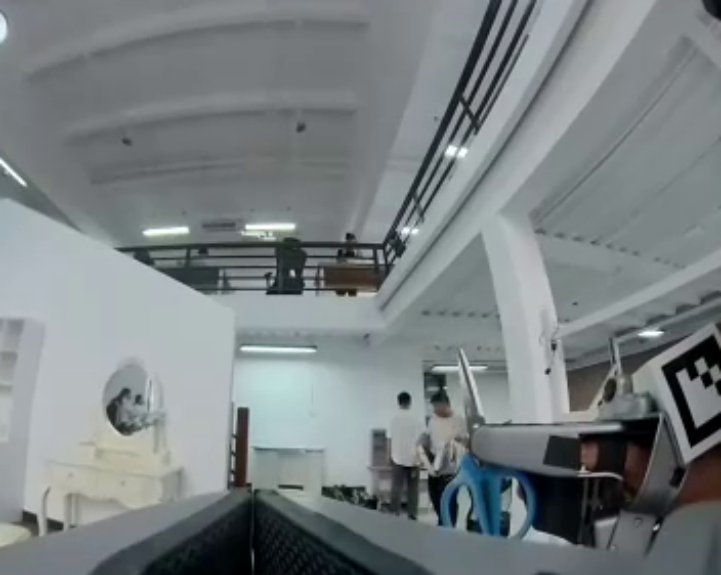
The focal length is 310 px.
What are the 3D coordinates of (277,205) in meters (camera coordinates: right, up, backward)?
(-1.759, 1.874, -6.758)

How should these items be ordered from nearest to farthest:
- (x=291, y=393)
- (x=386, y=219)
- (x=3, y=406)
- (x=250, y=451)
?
1. (x=3, y=406)
2. (x=250, y=451)
3. (x=291, y=393)
4. (x=386, y=219)

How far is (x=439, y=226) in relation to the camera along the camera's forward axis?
2.539m

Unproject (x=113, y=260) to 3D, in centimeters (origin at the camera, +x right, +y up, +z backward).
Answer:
(-217.0, 32.5, -220.5)

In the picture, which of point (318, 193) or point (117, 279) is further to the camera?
point (318, 193)

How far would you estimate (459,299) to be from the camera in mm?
4113

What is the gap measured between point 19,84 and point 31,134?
852 millimetres

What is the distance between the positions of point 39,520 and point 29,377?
1262 mm

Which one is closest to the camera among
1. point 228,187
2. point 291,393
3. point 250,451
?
point 250,451

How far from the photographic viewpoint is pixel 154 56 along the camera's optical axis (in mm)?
3381

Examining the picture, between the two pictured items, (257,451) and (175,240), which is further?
(175,240)

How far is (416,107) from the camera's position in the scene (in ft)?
16.223

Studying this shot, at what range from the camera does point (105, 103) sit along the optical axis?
11.905 ft

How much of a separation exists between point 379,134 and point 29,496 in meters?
5.822

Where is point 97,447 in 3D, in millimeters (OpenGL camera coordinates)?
(-1859, -1170, -1500)

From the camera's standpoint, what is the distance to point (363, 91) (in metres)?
4.740

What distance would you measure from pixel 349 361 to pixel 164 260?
3398mm

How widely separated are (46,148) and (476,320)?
756.8 cm

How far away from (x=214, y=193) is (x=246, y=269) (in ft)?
8.497

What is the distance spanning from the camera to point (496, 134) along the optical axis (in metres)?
1.796

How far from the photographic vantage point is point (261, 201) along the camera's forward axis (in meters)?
6.552

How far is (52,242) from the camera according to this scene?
82.63 inches
